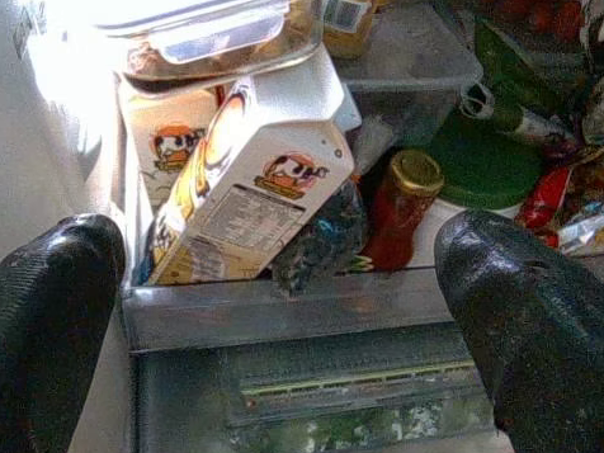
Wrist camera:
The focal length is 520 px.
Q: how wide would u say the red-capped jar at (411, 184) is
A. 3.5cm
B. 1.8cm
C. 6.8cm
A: A
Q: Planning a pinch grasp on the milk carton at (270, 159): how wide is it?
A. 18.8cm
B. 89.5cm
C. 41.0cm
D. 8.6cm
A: D
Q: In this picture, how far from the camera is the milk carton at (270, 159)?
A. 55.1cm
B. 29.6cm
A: B
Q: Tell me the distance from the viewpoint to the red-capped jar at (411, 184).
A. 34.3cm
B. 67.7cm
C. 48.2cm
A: A
